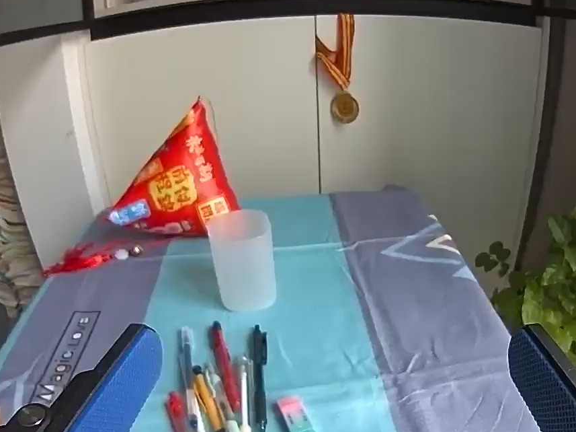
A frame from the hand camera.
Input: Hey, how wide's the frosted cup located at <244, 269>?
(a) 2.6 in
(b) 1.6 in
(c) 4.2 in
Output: (a)
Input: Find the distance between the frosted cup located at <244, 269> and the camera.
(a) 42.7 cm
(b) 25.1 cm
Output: (a)
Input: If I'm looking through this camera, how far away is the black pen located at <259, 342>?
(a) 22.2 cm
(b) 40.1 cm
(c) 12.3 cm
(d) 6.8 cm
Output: (b)
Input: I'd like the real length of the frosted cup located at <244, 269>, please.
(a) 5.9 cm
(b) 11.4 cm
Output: (b)
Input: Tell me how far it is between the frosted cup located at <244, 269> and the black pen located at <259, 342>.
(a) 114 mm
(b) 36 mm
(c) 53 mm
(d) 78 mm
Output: (d)
